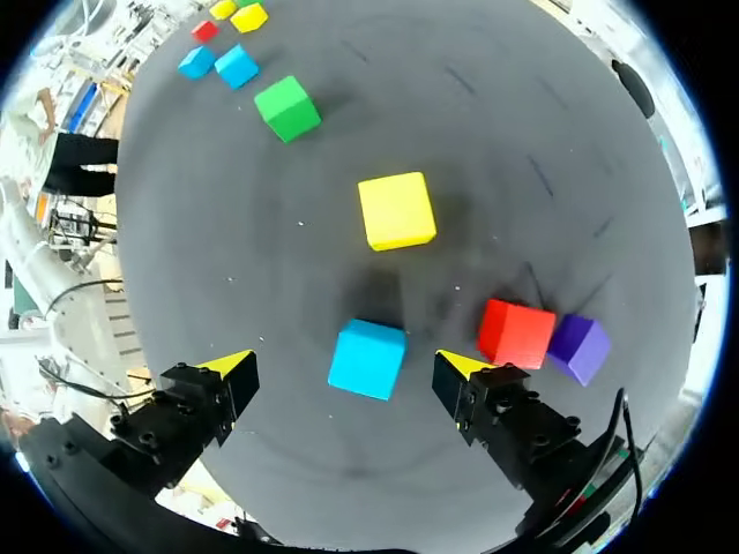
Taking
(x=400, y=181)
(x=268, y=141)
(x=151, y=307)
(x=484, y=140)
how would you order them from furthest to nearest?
(x=151, y=307) > (x=268, y=141) > (x=484, y=140) > (x=400, y=181)

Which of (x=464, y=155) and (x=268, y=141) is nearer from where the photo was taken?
(x=464, y=155)

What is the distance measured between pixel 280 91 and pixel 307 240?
99 mm

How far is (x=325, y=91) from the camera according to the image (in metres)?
0.145

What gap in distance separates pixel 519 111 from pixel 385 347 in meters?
0.184

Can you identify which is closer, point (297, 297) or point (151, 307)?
point (297, 297)

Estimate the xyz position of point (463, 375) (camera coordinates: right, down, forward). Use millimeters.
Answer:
(40, 39, 77)

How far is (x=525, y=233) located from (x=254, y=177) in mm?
181

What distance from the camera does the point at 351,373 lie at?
0.105m

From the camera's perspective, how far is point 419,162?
0.132 metres

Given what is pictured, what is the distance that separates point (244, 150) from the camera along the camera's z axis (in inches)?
6.12

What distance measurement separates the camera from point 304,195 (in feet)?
0.475

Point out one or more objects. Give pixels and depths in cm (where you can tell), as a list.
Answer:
- yellow cube (397, 210): 10.4 cm
- dark table (346, 173): 14.0 cm
- purple cube (577, 349)
- blue cube (367, 358): 10.4 cm
- red cube (516, 334): 9.2 cm

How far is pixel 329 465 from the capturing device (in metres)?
0.138

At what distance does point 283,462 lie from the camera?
0.145 metres

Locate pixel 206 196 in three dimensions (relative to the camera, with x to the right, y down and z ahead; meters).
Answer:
(-0.116, -0.057, 0.161)

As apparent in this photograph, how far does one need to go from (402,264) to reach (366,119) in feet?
0.321

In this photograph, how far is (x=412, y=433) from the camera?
12.9 centimetres
